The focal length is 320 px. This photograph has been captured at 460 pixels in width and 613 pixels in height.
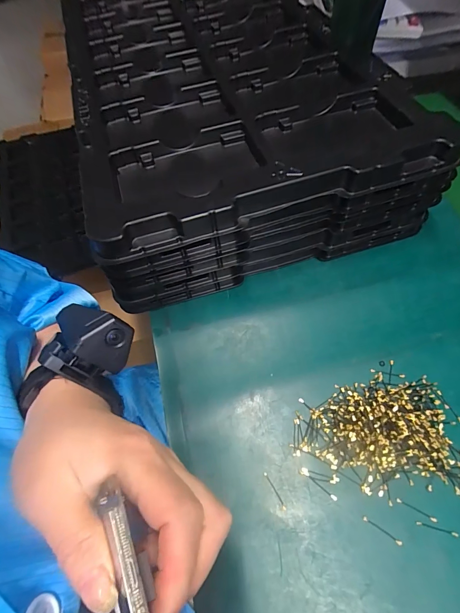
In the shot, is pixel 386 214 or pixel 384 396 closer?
pixel 384 396

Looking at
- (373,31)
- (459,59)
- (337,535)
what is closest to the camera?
(337,535)

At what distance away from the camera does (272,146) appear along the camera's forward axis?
330mm

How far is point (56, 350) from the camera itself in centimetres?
19.3

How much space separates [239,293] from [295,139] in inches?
6.72

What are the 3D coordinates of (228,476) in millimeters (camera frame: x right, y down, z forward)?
(-1, 128, 241)

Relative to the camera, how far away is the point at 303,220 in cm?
29.4

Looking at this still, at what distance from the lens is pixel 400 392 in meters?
0.260

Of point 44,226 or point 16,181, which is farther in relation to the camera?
point 16,181

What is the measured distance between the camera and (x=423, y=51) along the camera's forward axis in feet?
1.819

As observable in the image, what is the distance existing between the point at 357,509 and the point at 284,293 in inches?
7.32

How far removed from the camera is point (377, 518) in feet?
0.725

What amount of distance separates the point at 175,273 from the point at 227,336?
7.6 centimetres

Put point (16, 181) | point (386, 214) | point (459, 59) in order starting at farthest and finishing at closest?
point (16, 181) > point (459, 59) > point (386, 214)

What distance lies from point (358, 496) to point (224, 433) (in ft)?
0.349

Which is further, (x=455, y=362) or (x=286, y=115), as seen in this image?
(x=286, y=115)

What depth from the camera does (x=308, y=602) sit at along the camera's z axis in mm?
203

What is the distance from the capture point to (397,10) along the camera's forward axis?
48.4cm

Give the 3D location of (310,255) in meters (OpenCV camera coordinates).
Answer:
(0.086, -0.054, 0.337)

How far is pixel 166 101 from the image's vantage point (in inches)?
13.97

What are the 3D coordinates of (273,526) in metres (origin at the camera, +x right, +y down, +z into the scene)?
(0.031, 0.153, 0.222)

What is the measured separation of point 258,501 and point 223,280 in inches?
7.50

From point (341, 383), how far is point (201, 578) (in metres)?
0.182
